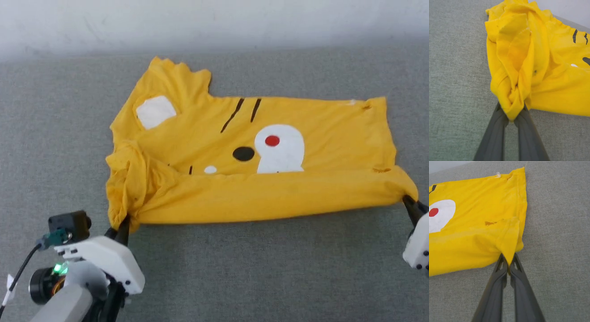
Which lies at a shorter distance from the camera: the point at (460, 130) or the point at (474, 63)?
The point at (460, 130)
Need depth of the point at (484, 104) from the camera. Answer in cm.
Approximately 13.4 cm
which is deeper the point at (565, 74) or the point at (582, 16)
The point at (582, 16)
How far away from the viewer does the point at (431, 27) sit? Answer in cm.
Approximately 16.2 cm
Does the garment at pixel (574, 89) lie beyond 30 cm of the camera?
No
